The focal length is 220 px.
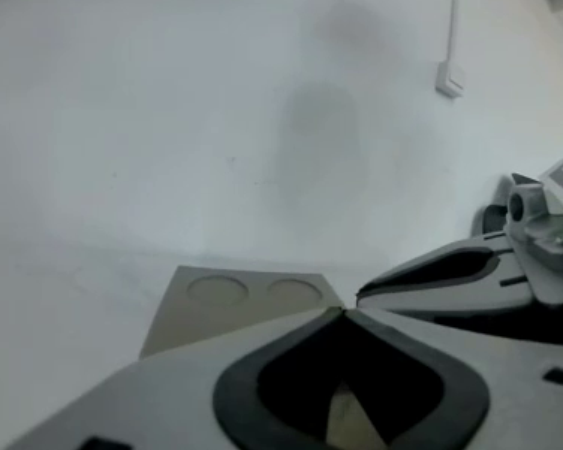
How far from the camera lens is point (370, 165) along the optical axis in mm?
513

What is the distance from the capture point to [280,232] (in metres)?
0.53

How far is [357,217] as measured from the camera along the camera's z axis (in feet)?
1.79

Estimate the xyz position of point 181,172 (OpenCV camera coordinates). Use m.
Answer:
(-0.211, -0.105, 0.468)

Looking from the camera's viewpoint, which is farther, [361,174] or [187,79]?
[361,174]

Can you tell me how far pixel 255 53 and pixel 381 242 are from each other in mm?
565

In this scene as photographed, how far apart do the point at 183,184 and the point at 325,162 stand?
1.031 ft

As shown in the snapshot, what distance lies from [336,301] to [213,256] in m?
0.31

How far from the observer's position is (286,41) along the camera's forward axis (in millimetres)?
414

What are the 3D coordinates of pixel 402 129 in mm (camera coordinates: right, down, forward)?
(308, -253, 497)

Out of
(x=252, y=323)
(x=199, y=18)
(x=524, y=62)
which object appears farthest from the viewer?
(x=524, y=62)

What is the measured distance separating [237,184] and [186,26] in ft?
1.21

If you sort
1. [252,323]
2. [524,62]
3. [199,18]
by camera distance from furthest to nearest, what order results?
1. [524,62]
2. [199,18]
3. [252,323]

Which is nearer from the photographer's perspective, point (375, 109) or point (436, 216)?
point (375, 109)

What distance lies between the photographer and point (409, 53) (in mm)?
439

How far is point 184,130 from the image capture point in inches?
17.59

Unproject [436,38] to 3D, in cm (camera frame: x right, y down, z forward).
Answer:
(43.0, -56.5, 42.8)

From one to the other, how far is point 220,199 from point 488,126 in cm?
89.6

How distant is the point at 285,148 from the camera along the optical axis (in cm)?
48.1

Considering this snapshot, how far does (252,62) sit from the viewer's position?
1.383ft

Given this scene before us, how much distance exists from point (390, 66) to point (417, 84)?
0.10m

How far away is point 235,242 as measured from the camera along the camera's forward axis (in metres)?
0.52
